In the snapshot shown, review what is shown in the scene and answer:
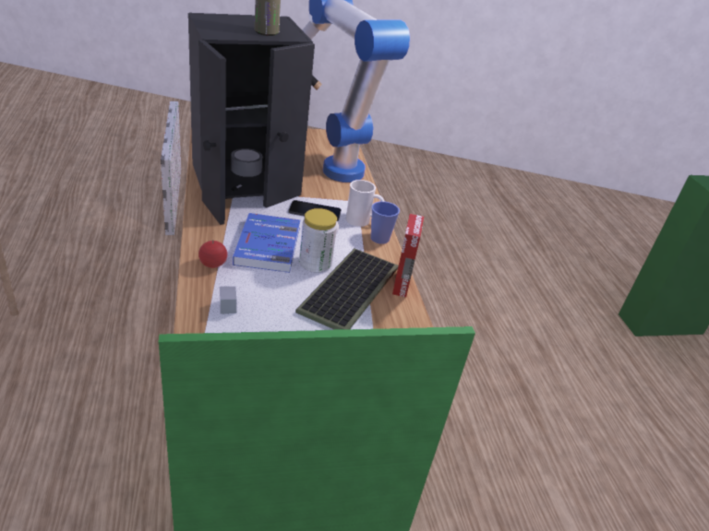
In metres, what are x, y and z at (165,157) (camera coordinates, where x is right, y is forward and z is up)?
(-0.821, 2.644, 0.472)

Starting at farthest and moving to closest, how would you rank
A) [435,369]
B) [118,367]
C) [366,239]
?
[118,367], [366,239], [435,369]

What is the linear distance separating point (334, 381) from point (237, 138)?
97.4 cm

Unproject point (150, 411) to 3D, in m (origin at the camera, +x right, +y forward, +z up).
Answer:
(-0.682, 2.039, -0.491)

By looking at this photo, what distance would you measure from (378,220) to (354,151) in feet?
1.21

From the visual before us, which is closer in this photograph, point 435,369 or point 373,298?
point 435,369

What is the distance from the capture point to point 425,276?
286.6 centimetres

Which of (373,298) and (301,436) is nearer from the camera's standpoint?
(301,436)

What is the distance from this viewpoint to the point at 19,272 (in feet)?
8.26

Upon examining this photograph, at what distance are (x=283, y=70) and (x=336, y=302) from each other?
0.60 m

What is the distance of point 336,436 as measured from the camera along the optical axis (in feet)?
4.34

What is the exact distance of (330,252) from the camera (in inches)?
58.60

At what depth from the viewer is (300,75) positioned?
1.57 meters

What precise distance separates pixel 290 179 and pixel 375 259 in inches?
14.74

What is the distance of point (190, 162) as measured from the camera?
188.7 cm

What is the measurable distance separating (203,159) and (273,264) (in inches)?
14.54

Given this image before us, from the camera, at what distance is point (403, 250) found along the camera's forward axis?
1406 mm

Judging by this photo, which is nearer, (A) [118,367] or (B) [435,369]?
(B) [435,369]

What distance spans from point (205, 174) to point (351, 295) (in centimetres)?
54.2

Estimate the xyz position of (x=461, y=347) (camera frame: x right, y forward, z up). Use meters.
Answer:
(0.214, 1.219, -0.164)

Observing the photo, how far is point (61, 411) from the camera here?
1994 mm

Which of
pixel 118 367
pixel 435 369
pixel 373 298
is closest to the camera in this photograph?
pixel 435 369

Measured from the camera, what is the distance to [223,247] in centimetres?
145.8
